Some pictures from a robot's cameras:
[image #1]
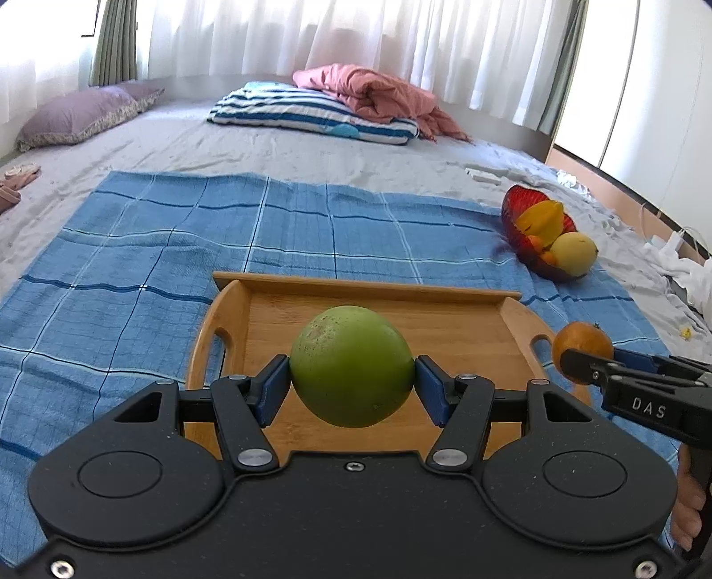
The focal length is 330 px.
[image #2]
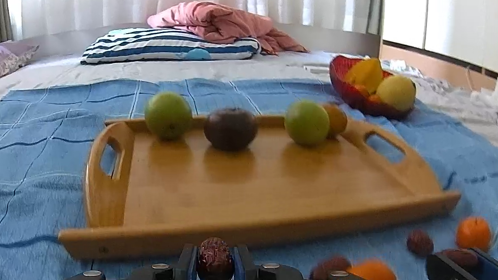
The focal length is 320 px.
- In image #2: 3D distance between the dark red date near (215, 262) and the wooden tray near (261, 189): 7.1 in
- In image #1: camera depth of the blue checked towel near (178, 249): 14.2 in
